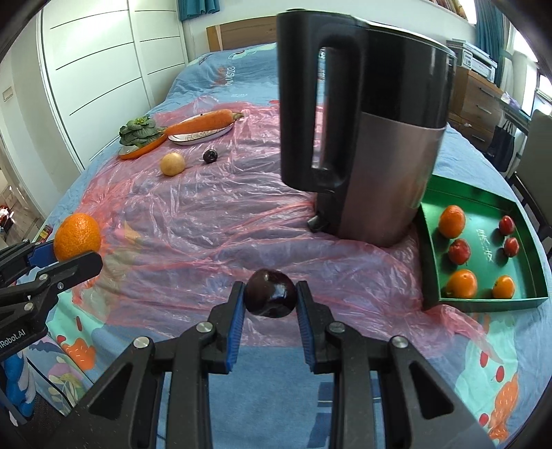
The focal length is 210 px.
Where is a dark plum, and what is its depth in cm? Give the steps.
Location: (270, 293)
Edge pixels: (267, 317), (275, 270)
Apparent span = √((275 − 267)² + (317 − 270)²) = 48 px
True span ≈ 2.6 cm
Depth = focal length × true span / apparent span = 210 × 2.6 / 48 = 11.4 cm
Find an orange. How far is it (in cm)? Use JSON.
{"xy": [452, 221], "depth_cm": 19.9}
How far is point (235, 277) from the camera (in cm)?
22.1
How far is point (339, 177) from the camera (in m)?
0.187
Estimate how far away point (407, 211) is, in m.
0.196
